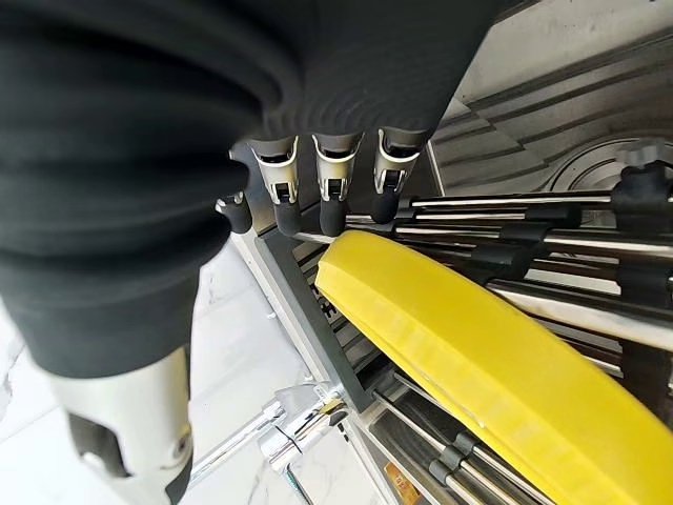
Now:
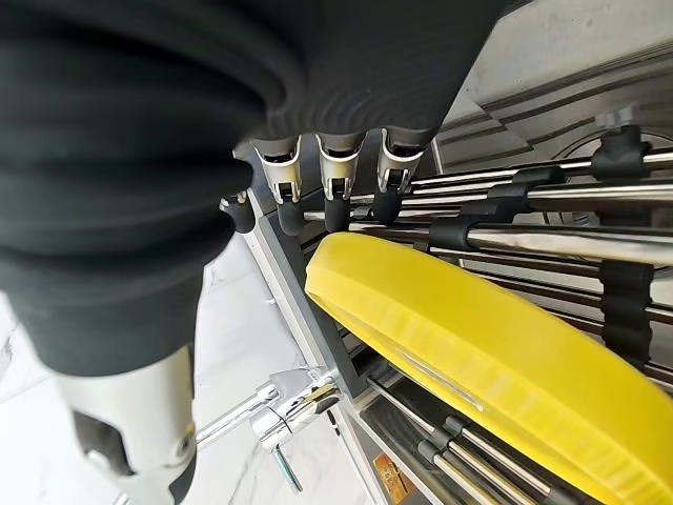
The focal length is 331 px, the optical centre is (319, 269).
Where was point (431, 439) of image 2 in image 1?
[443, 459]
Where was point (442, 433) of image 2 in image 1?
[453, 453]
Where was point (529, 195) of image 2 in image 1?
[548, 240]
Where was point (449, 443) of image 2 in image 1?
[461, 463]
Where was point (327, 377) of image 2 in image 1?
[333, 392]
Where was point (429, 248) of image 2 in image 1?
hidden
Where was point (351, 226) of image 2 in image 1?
hidden
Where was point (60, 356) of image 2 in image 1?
on the gripper
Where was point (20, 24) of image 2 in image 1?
on the gripper
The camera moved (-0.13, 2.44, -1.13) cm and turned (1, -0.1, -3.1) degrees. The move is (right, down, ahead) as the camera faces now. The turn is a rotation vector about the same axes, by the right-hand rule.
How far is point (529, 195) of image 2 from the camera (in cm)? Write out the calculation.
Match in image 1: (548, 240)
Lens distortion: small
Without the rotation = (548, 240) rotated by (-1, 0.1, 3.1) degrees = (550, 258)
Disparity in y = 258 − 195 = 63 px
Pixels from centre = 258 − 269 = -11 px
Depth = (focal length × move down − pixels from centre × move ahead) ÷ disparity = (331 × 2.44 − (-11) × (-1.13)) ÷ 63 = (807.64 − 12.43) ÷ 63 = 795.21 ÷ 63 = 12.6 cm
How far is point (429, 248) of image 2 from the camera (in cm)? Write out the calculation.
Match in image 1: hidden, so can't triangulate
Depth ≈ 13.6 cm
